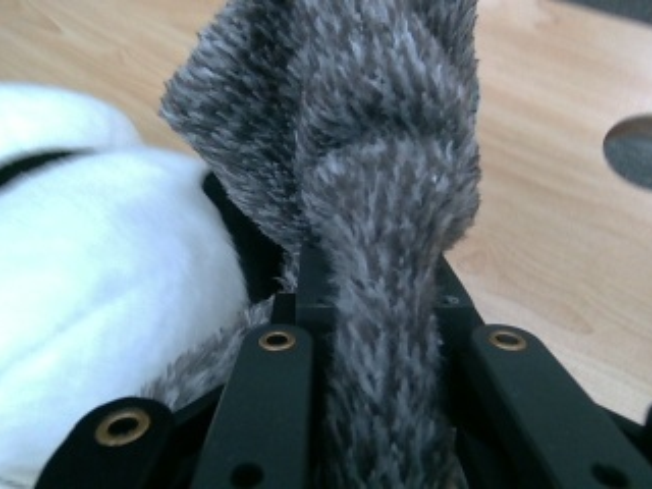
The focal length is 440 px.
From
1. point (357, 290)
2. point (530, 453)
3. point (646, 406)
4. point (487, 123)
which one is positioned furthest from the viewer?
point (487, 123)

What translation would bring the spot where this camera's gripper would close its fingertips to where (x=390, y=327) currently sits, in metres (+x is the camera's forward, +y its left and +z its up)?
(-0.042, -0.001, -0.007)

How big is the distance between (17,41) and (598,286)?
1.535 feet

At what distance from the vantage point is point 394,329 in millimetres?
70

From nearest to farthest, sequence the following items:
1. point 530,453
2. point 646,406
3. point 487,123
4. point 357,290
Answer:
point 530,453 < point 357,290 < point 646,406 < point 487,123

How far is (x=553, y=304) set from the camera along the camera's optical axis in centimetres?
20.1

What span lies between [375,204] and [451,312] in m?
0.023

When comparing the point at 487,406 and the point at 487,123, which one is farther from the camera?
the point at 487,123

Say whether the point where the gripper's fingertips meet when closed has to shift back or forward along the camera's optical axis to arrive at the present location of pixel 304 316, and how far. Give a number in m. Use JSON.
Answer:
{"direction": "back", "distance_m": 0.034}

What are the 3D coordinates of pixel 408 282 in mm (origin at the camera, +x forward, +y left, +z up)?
(73, -14, -6)

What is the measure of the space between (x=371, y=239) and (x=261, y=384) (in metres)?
0.029

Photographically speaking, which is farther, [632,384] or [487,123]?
[487,123]

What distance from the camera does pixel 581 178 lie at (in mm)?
226

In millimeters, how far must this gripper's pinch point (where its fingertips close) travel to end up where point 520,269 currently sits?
130

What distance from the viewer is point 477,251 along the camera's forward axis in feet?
0.719

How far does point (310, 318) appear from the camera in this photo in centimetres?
7.8

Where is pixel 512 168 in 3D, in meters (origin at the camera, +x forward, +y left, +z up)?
(0.236, -0.100, 0.041)

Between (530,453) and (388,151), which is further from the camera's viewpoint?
(388,151)

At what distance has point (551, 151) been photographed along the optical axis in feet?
0.776

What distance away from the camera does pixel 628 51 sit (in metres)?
0.257

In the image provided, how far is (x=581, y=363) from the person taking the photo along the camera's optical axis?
0.188 metres

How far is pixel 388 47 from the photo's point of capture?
0.256 feet

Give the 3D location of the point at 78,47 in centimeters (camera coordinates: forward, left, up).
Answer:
(35.7, 20.0, 15.9)

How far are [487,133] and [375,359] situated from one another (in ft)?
0.704

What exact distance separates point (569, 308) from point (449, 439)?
0.159m

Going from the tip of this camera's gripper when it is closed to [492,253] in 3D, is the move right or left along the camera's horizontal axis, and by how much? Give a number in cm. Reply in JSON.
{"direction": "right", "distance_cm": 7.2}
